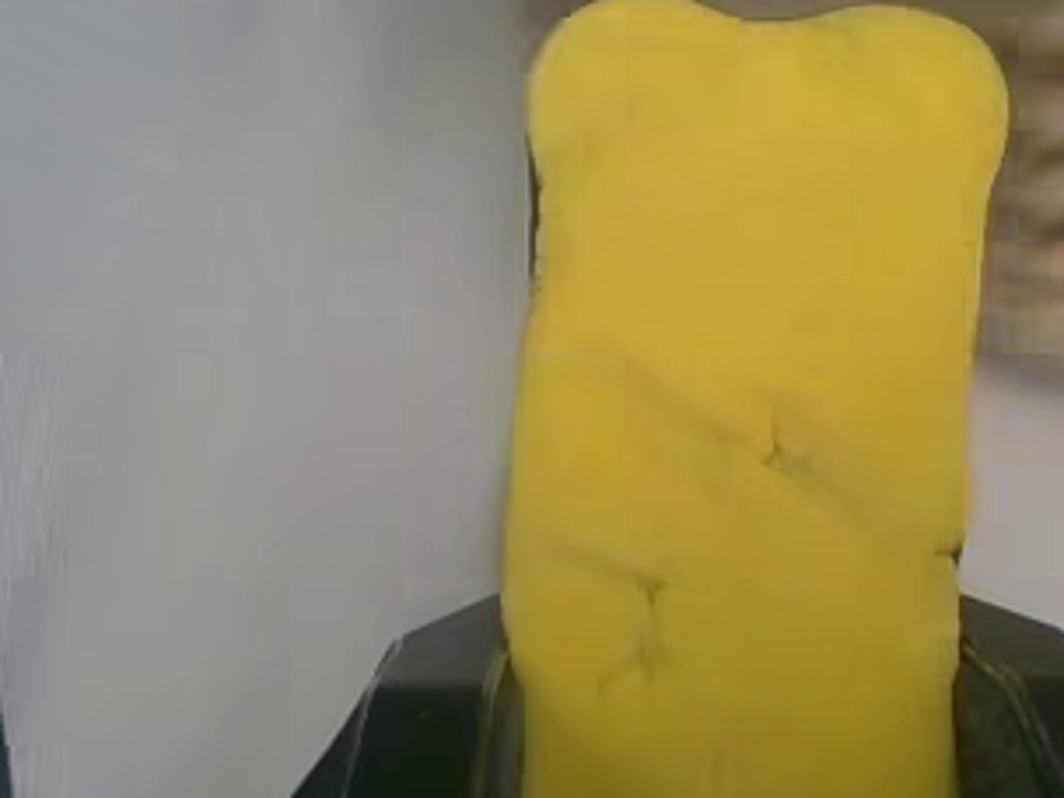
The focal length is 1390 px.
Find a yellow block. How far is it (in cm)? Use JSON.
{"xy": [740, 488], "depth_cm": 8.5}
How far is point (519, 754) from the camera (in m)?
0.082
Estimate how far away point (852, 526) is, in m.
0.084
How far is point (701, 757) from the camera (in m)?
0.081
